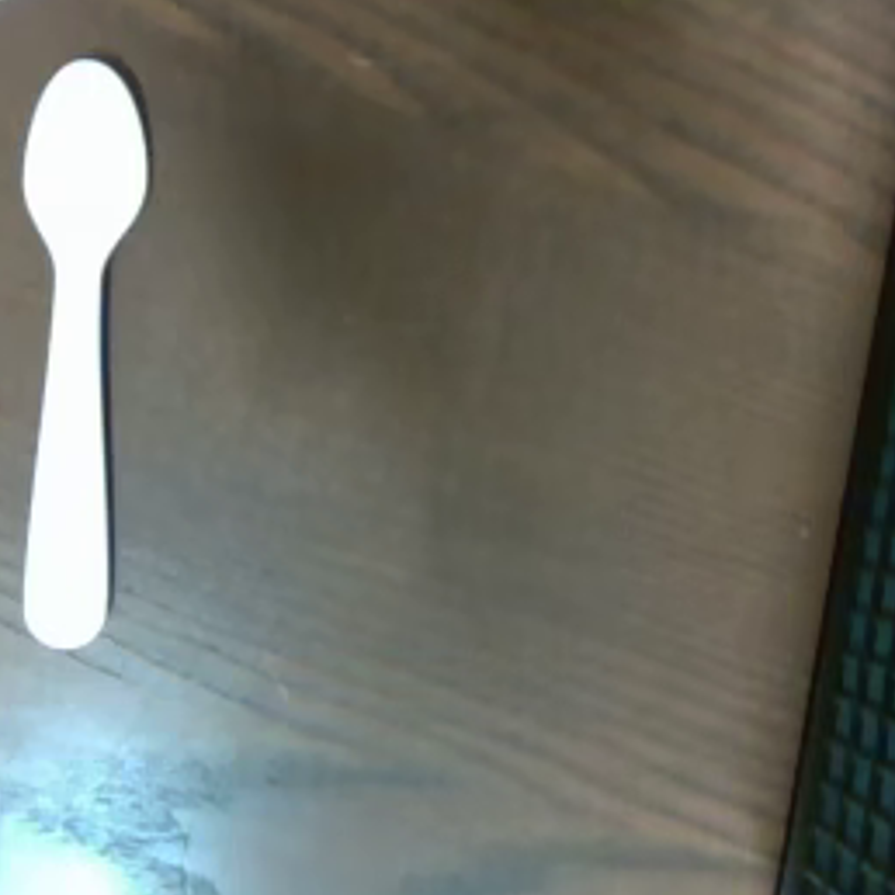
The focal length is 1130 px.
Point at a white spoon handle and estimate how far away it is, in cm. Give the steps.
Location: (71, 529)
Endpoints: (67, 265), (67, 646)
Apparent size = 646 - 265 = 381 px
Real size ≈ 10.7 cm
Depth = focal length · real size / apparent size = 1130 · 10.7 / 381 = 31.7 cm
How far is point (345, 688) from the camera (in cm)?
32.2
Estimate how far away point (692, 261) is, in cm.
34.4
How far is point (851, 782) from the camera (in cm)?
30.1
